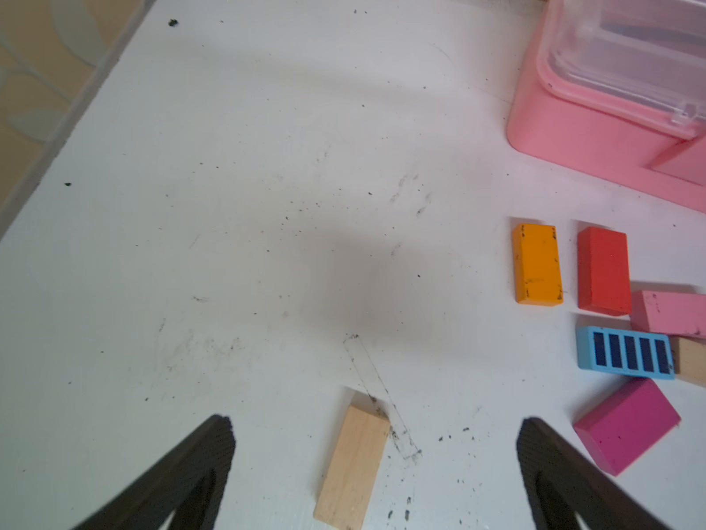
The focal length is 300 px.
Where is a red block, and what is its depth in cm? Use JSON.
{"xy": [603, 245], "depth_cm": 22.4}
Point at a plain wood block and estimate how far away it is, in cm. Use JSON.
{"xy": [362, 440], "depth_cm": 18.2}
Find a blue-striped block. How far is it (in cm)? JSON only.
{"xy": [626, 352], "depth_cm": 20.1}
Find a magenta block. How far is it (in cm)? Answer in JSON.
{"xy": [617, 431], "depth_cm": 18.6}
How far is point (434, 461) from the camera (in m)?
0.189
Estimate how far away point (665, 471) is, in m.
0.193
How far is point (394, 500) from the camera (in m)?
0.183
